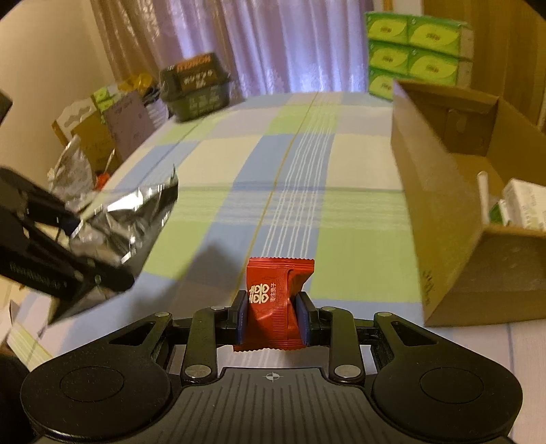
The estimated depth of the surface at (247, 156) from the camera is 0.448 m.
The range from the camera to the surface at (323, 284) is 0.250 m.
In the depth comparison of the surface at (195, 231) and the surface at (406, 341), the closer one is the surface at (406, 341).
